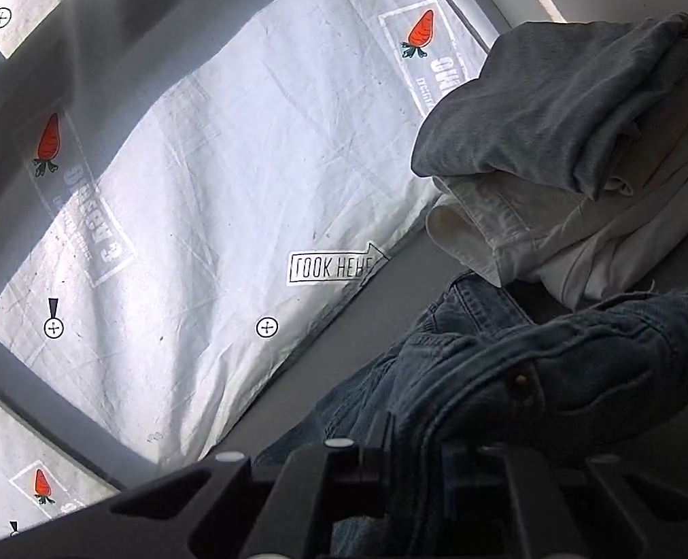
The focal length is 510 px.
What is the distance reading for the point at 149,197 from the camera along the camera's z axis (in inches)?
22.47

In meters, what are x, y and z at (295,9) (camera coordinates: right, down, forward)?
(-0.070, -0.330, 0.561)

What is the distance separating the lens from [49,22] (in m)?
0.476

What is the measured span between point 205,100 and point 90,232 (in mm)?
207

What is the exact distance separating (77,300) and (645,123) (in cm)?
62.9

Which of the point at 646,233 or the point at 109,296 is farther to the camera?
the point at 109,296

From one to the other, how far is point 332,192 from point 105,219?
0.290 m

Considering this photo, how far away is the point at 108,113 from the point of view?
52.8 cm

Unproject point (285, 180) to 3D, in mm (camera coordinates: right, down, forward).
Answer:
(-75, -124, 627)

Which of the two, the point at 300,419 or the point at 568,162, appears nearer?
the point at 568,162

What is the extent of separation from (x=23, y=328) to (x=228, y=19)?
45.4 centimetres

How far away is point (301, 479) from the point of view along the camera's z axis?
3.24 inches

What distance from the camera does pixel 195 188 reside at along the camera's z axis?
0.587 meters

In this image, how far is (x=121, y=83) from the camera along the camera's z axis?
1.718 ft

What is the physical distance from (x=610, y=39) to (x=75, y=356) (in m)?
0.705

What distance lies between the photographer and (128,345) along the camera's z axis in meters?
0.606

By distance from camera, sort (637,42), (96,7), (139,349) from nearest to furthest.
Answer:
1. (637,42)
2. (96,7)
3. (139,349)

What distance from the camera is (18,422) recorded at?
0.582 m

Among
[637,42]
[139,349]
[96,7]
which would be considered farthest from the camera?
[139,349]

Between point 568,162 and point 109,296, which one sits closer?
point 568,162

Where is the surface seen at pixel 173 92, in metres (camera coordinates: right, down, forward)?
(-0.207, -0.218, 0.547)

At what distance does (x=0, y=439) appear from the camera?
0.579m

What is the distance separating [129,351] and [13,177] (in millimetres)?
265
